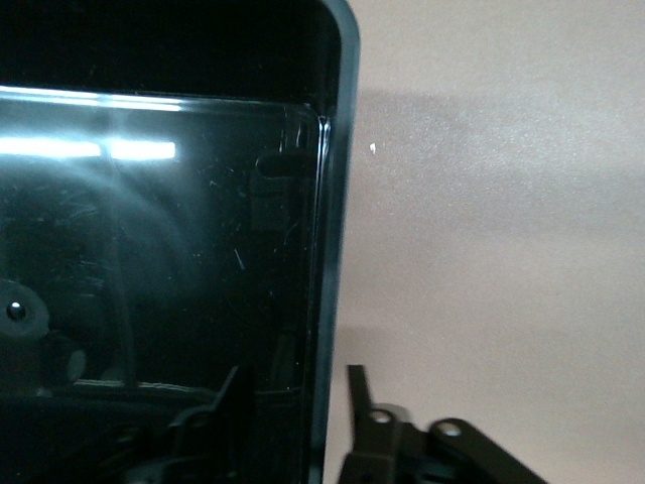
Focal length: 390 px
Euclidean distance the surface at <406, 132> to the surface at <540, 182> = 6.8 centimeters
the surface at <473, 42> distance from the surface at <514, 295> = 12.1 centimeters
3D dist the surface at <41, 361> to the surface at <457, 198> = 22.0 centimeters
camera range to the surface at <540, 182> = 18.4 centimeters
